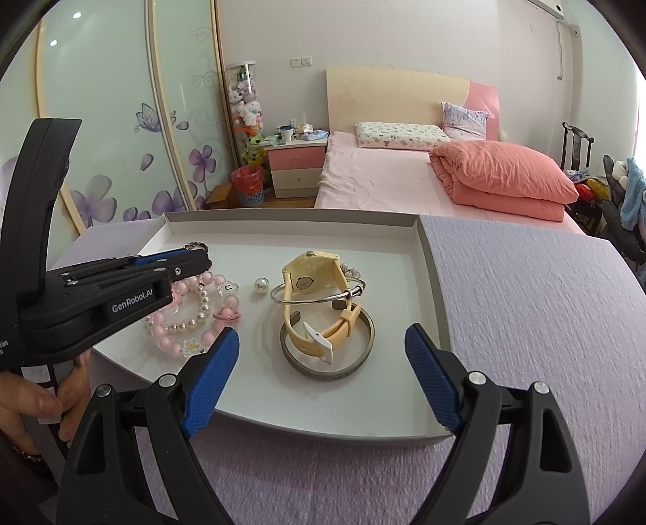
1. How much distance separates the camera from point (492, 264)? [inches] Reply in plain English.
Looks like 8.8 in.
2. Which is further into the scene, point (431, 217) or point (122, 197)? Reply in plain English.
Point (122, 197), by depth.
3. From the camera, how far is point (141, 212)? [inches] Reply in plain English.
41.8 in, roughly.
